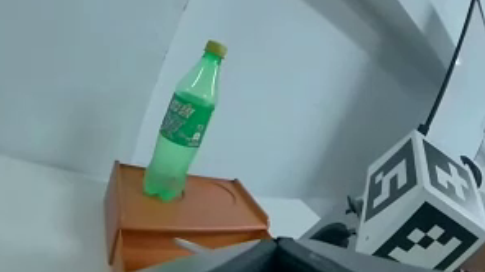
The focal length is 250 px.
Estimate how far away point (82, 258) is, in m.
0.24
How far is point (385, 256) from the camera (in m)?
0.13
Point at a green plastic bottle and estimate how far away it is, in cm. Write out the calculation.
Pixel: (192, 105)
Edges: (165, 112), (205, 127)
Span in pixels = √((205 - 165)² + (127 - 112)²) = 43 px
Physical span ≈ 5.7 cm
Distance from the camera = focal length · physical span / span in pixels = 250 · 5.7 / 43 = 33.1 cm
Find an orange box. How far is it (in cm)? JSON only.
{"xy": [213, 213], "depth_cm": 37.1}
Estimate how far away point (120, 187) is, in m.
0.30
